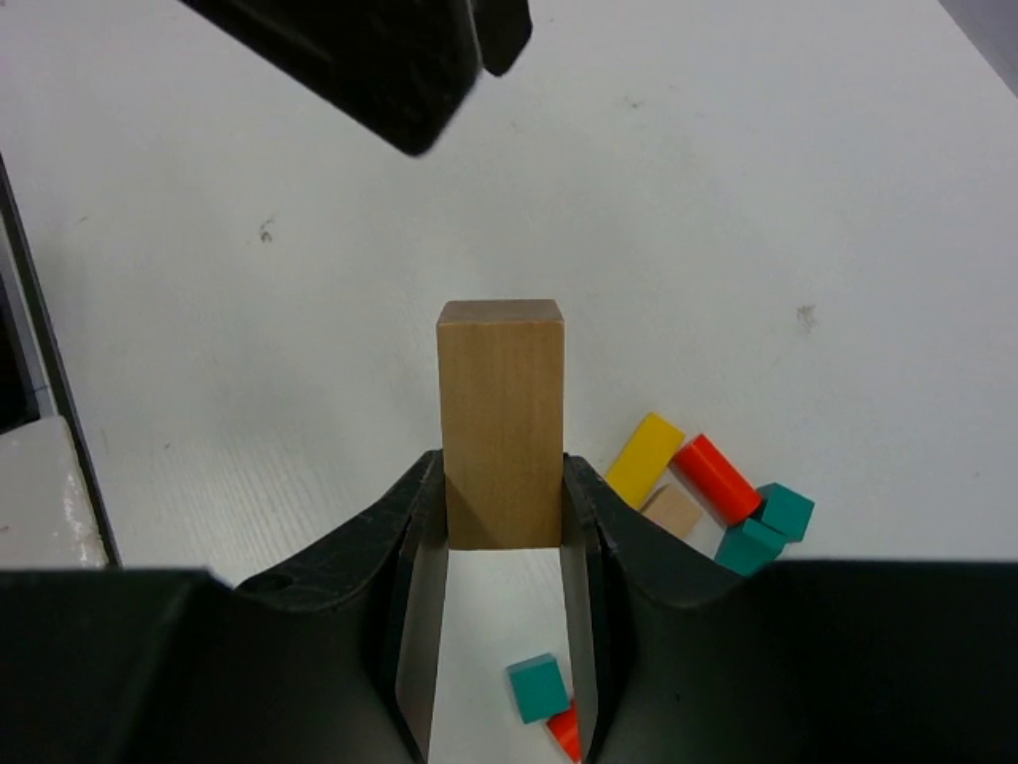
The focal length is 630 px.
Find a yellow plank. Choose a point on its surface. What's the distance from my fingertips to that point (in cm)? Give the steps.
Where the fingertips would meet: pixel (503, 467), depth: about 14.9 cm
Yellow plank: pixel (656, 441), depth: about 36.5 cm
Forward = object depth - fingertip depth = 36.5 - 14.9 = 21.6 cm
Right of the fingertips: about 8.9 cm
Down from the fingertips: about 1.5 cm
Straight-line distance = sqrt(forward^2 + right^2 + down^2) = sqrt(21.6^2 + 8.9^2 + 1.5^2) = 23.4 cm
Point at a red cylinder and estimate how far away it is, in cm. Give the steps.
Position in the image: (697, 460)
Edges: (685, 445), (748, 514)
Size in pixels = sqrt((748 - 685)^2 + (514 - 445)^2) = 93 px
True size: about 5.1 cm
Distance = focal length * true size / size in pixels = 630 * 5.1 / 93 = 34.5 cm
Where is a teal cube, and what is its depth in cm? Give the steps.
Position in the image: (538, 688)
Edges: (516, 696), (563, 680)
Size in pixels = sqrt((563 - 516)^2 + (696 - 680)^2) = 50 px
True size: about 2.5 cm
Distance = focal length * true size / size in pixels = 630 * 2.5 / 50 = 31.5 cm
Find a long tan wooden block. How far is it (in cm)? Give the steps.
Position in the image: (500, 346)
Edges: (442, 424), (562, 424)
Size in pixels = 562 - 442 = 120 px
True size: about 2.3 cm
Distance = focal length * true size / size in pixels = 630 * 2.3 / 120 = 12.1 cm
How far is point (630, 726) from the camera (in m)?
0.069
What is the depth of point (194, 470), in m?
0.357
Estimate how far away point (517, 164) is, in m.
0.430
